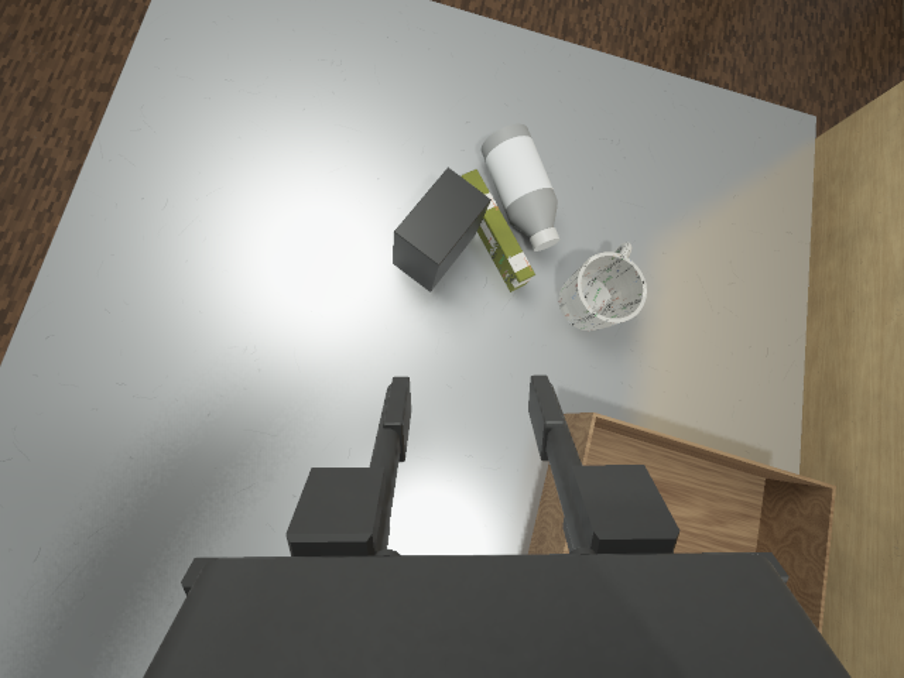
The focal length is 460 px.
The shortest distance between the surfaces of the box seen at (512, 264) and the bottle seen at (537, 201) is 1.1cm.
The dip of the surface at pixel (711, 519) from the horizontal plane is 0°.
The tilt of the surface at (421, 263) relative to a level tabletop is 90°.
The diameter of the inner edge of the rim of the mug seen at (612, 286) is 6.7cm.
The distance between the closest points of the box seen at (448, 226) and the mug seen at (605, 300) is 11.2cm.
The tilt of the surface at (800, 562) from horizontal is 90°.
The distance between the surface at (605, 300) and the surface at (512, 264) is 12.9cm.
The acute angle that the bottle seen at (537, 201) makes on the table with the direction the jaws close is 70°.
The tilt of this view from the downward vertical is 13°.
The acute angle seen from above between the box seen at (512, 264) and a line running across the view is 62°.
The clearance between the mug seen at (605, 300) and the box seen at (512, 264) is 3.9cm.
